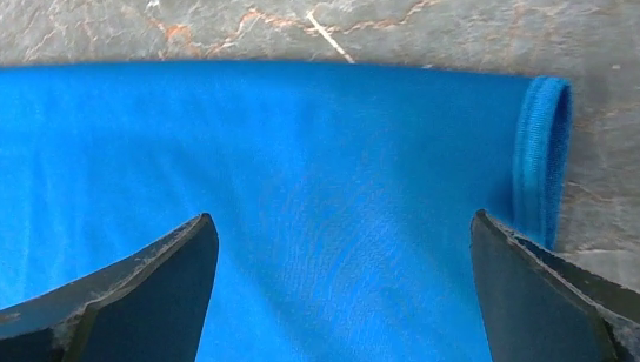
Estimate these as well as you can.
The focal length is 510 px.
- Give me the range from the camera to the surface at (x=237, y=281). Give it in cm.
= 23.4
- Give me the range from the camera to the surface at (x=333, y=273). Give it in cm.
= 20.5
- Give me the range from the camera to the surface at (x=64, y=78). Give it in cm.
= 29.1
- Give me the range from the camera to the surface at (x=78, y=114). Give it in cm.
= 28.9
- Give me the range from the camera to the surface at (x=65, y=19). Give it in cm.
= 29.1
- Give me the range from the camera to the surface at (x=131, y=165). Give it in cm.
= 26.7
